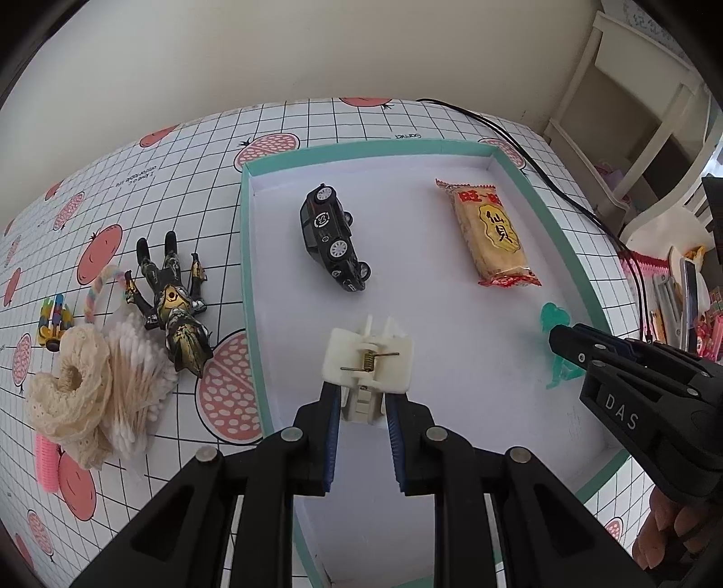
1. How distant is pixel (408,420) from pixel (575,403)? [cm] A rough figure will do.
13 cm
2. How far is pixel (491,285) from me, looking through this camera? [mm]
157 mm
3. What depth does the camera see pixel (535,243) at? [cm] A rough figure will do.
17 cm
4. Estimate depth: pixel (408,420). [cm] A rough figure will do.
9 cm
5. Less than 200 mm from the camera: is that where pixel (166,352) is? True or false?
true
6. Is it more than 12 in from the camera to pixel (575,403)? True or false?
false
